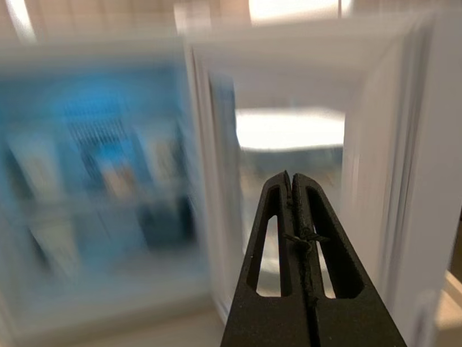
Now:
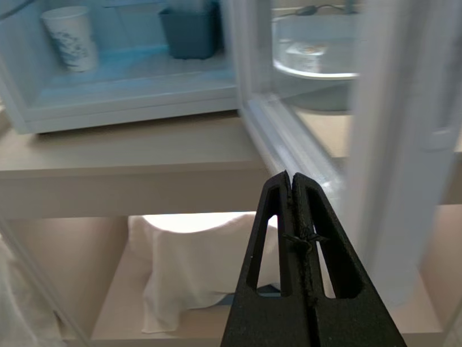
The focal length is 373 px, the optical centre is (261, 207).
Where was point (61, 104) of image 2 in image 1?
[50, 317]
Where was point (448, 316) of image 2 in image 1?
out of view
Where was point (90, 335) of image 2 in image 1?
out of view
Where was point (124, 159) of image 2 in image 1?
out of view
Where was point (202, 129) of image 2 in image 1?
[183, 325]
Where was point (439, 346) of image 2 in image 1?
out of view
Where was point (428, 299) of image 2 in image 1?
out of view
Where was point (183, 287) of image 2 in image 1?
out of view
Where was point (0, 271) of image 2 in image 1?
out of view
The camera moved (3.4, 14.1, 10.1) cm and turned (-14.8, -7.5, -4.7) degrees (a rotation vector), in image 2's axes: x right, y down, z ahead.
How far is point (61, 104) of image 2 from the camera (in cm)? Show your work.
Same point in image 1: (50, 317)
Lens distortion: small
Without the rotation = (50, 317) rotated by (14.8, 7.5, 4.7) degrees = (113, 200)
Shift in y = 200 − 104 = 96 px
Pixels from centre = 200 − 207 = -7 px
Depth = (focal length × move down − pixels from centre × move ahead) / shift = (373 × 14.1 − (-7) × 10.1) / 96 = (5259.3 − (-70.7)) / 96 = 5330 / 96 = 55.5 cm
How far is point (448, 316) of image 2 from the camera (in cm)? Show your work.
Same point in image 1: out of view, so can't triangulate
Estimated depth ≈ 80.6 cm
